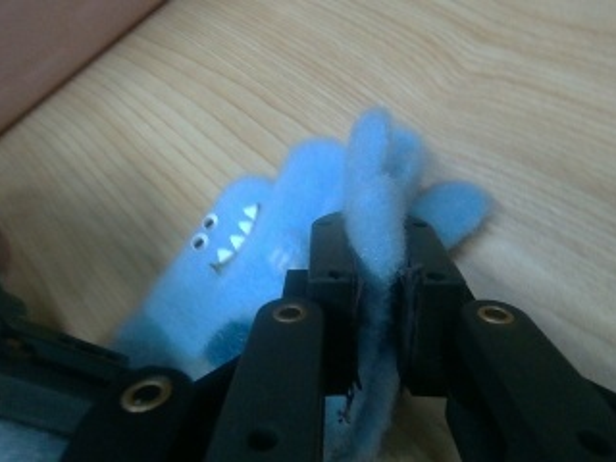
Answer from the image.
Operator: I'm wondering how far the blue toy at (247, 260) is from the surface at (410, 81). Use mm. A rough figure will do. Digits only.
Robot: 91
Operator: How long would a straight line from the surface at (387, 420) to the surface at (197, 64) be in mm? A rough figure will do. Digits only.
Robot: 171
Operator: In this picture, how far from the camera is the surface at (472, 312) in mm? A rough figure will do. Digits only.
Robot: 68
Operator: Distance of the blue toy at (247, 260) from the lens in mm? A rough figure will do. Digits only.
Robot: 108
